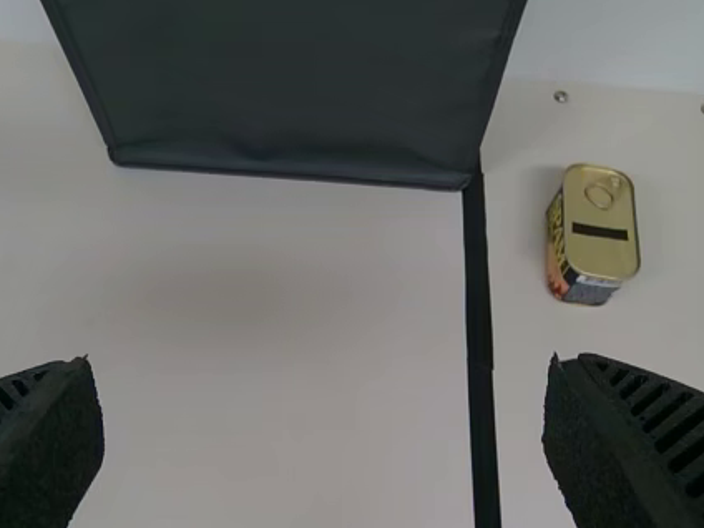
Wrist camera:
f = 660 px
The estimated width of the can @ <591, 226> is 6.5 centimetres.
